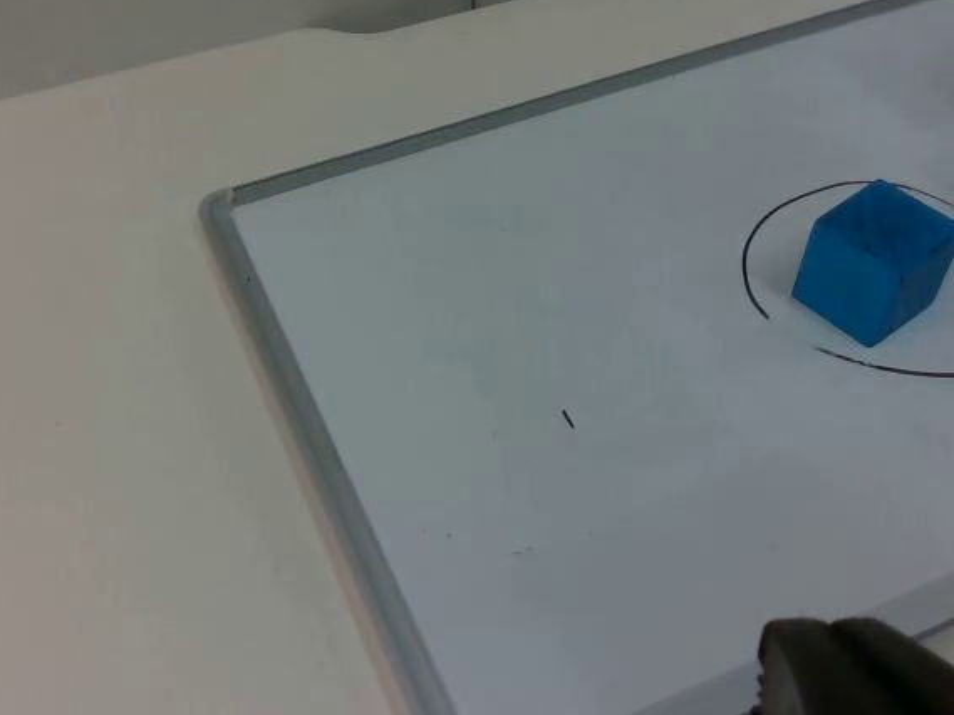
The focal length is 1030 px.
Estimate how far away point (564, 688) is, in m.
0.404
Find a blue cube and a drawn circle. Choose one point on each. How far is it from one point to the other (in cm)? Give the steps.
Blue cube: at (881, 249), depth ≈ 48.0 cm
Drawn circle: at (844, 358), depth ≈ 50.6 cm
Gap in the image plane ≈ 4.9 cm
Depth gap = 50.6 - 48.0 = 2.6 cm
Distance = √(gap in the image plane² + depth gap²) = √(4.9² + 2.6²) = 5.5 cm
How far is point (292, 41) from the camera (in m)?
0.723
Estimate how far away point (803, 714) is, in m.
0.098
